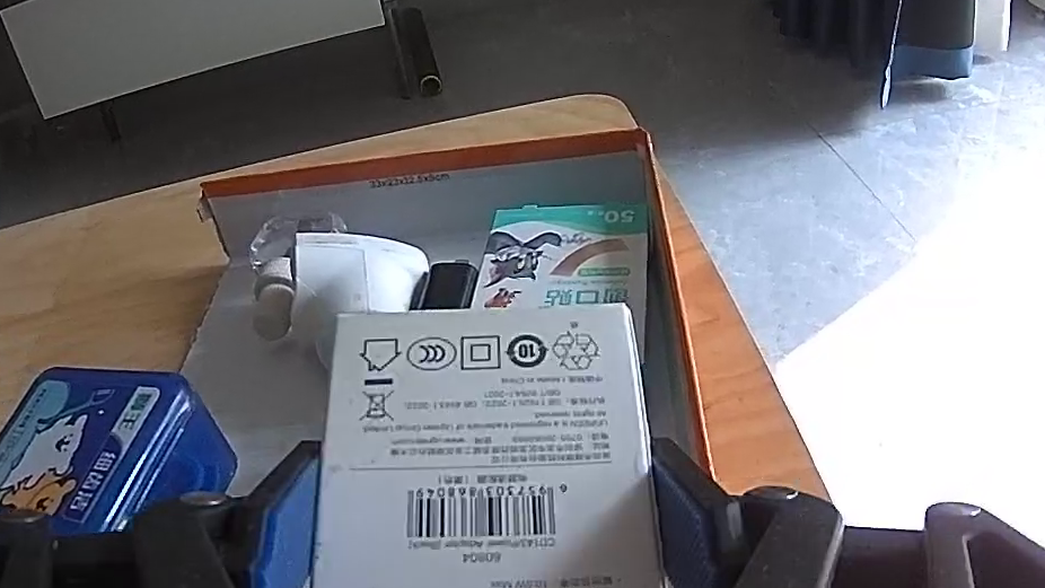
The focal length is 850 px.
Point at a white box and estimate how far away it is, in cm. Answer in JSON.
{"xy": [494, 484], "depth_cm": 11.5}
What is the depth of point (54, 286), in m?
0.454
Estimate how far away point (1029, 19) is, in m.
1.328
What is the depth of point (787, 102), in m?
1.211
